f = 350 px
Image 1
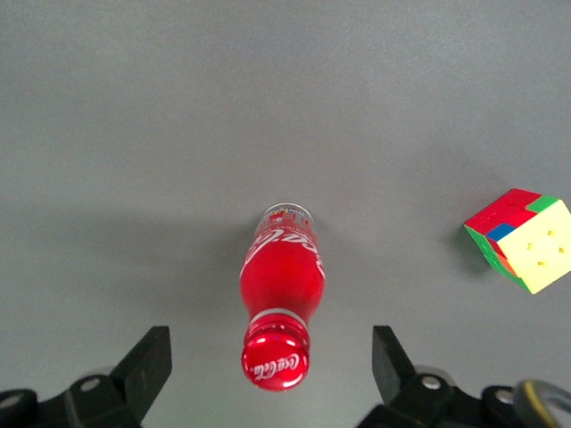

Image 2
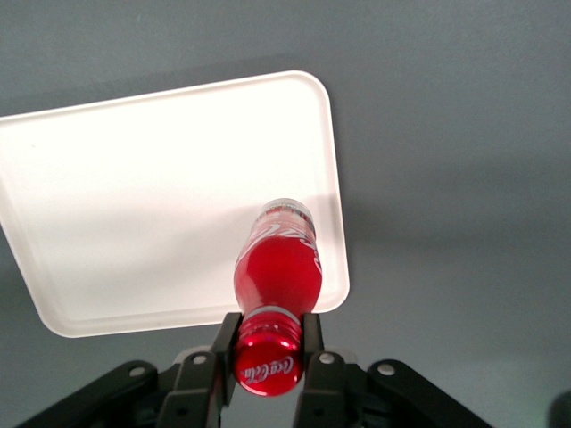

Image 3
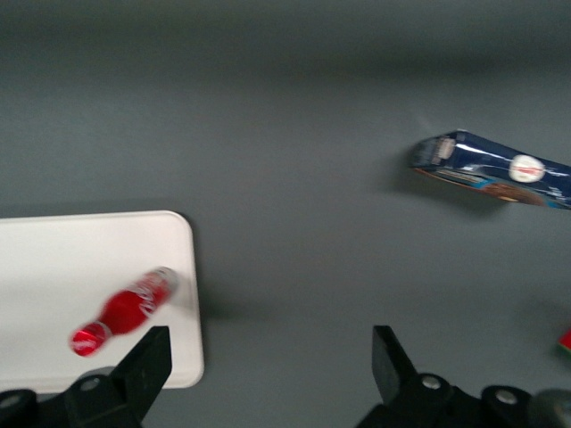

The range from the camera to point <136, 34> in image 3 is 47.0 centimetres.
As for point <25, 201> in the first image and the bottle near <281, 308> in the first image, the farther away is point <25, 201> in the first image.
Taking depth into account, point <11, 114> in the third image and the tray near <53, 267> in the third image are 22.5 centimetres apart.
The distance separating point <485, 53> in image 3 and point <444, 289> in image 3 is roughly 33.9 centimetres.
